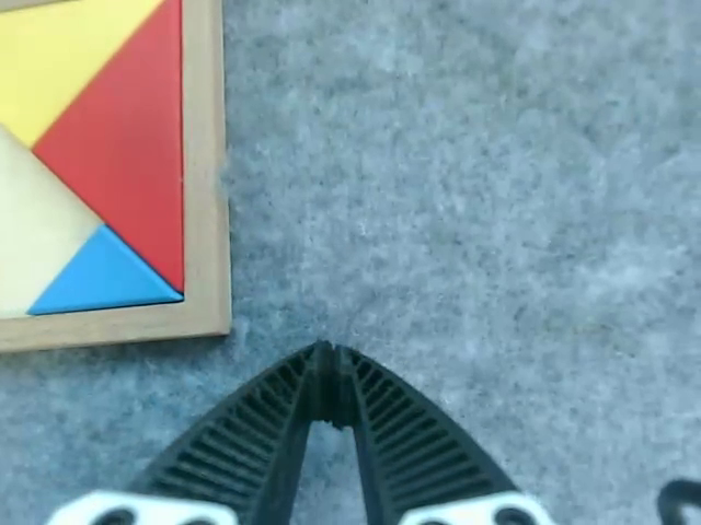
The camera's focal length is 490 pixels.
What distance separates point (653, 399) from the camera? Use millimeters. 126 millimeters
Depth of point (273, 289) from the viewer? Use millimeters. 144 millimeters
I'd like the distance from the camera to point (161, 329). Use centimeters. 13.9 centimeters
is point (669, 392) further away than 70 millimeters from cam yes
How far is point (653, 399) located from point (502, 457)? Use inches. 1.6 inches
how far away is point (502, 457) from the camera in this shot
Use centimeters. 12.9 centimeters
